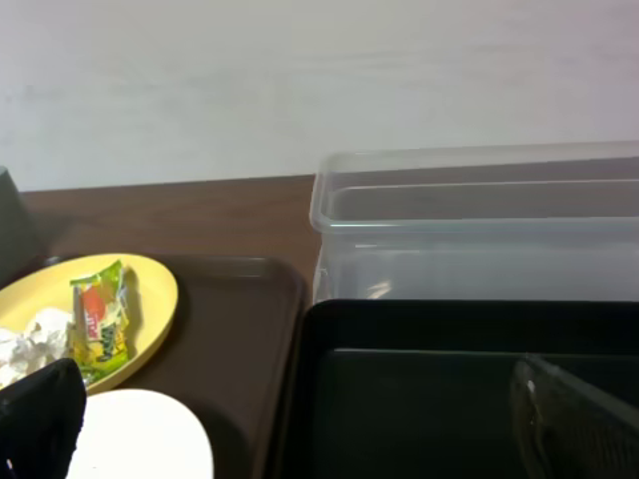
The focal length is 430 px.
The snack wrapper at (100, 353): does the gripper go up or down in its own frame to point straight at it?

Down

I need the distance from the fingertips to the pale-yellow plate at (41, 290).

39.1 cm

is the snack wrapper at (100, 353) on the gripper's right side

No

